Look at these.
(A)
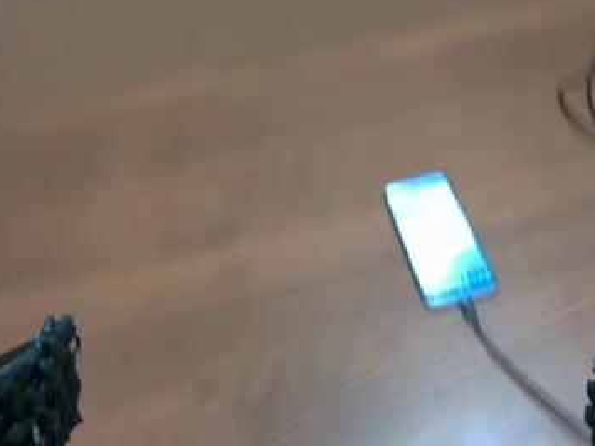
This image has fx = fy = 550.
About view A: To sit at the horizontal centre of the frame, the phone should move left.
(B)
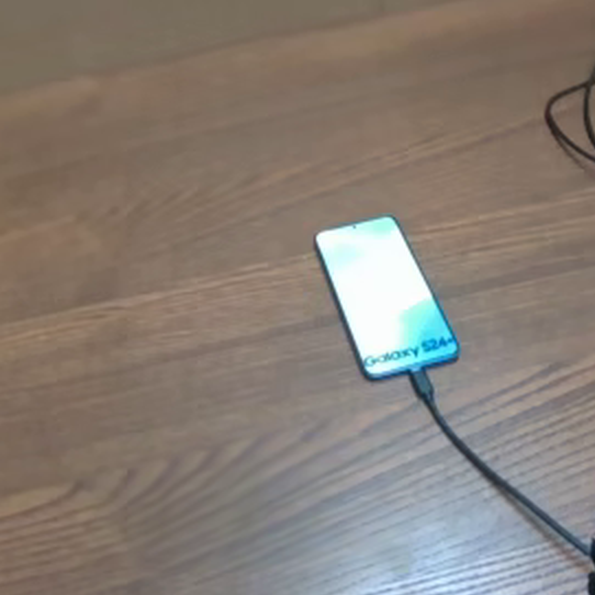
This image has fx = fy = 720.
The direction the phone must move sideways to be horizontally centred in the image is left.
